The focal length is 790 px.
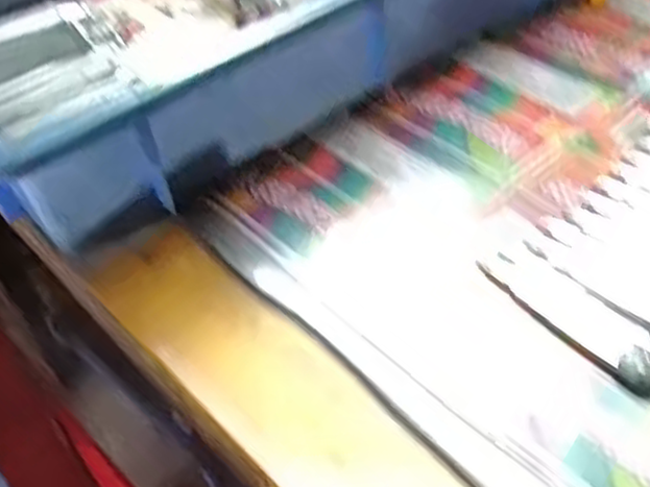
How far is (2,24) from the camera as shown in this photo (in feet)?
1.78

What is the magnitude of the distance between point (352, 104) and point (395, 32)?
4.9cm

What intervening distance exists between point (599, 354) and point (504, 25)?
0.26 meters

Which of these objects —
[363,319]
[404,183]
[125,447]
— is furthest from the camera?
[125,447]

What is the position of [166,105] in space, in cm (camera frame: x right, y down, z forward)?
(-7.3, -6.4, 36.9)

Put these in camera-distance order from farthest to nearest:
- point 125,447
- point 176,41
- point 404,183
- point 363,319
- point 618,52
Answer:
point 125,447 > point 176,41 > point 618,52 > point 404,183 > point 363,319

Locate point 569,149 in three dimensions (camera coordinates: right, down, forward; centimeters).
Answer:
(13.2, -5.1, 41.8)

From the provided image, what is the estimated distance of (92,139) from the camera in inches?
14.43

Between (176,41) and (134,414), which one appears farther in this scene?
(134,414)

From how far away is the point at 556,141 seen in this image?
16.75 inches

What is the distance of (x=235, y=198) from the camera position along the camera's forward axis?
415mm

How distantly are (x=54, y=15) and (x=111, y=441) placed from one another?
2.661 ft

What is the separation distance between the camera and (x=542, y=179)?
0.40 metres

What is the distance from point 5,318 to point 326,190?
0.79 meters

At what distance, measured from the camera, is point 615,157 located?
0.41 meters

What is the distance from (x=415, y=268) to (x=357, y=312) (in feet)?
0.12

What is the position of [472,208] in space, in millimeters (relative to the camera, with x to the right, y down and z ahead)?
(75, -18, 395)

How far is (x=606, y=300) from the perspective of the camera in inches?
13.20

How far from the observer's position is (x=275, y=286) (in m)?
0.37

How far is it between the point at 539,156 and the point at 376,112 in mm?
103

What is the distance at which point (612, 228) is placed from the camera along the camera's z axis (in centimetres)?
36.6

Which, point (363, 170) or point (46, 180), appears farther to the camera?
point (363, 170)

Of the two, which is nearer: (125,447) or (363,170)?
(363,170)
